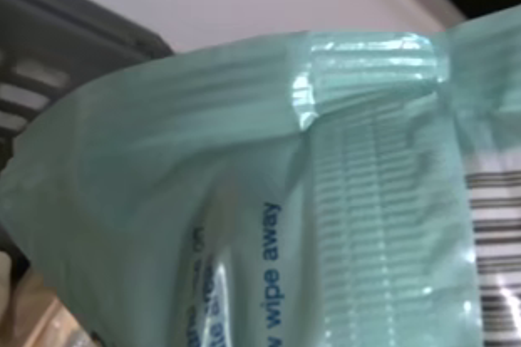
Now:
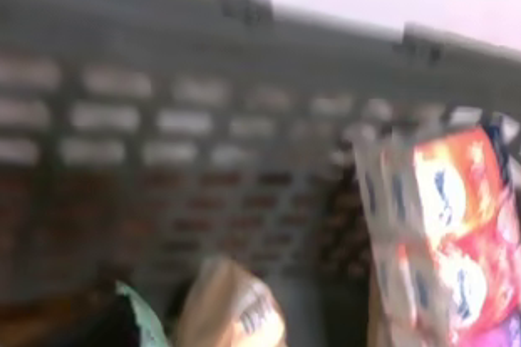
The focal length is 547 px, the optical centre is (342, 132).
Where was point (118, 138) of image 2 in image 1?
[25, 114]
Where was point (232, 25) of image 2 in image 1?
[139, 56]
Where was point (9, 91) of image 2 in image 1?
out of view
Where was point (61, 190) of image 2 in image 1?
out of view
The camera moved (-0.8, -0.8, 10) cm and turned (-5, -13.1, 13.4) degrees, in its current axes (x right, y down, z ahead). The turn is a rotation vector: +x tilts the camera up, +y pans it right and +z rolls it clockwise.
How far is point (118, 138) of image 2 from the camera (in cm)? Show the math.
In image 1: (25, 114)
Lens distortion: small
With the camera's turn undone = (25, 114) rotated by (5, 13.1, -13.4) degrees = (172, 124)
Disparity in x = 172 - 118 = 54 px
Pixels from centre = 172 - 342 = -170 px
Depth = (focal length * move right - pixels from centre * move ahead) / disparity = (547 * (-0.8) - (-170) * 10) / 54 = (-437.6 - (-1700)) / 54 = 1262.4 / 54 = 23.4 cm
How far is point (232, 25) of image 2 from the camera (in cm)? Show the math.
In image 1: (139, 56)
Lens distortion: small
With the camera's turn undone = (139, 56) rotated by (5, 13.1, -13.4) degrees = (253, 46)
Disparity in x = 253 - 232 = 21 px
Pixels from centre = 253 - 342 = -89 px
Depth = (focal length * move right - pixels from centre * move ahead) / disparity = (547 * (-0.8) - (-89) * 10) / 21 = (-437.6 - (-890)) / 21 = 452.4 / 21 = 21.5 cm
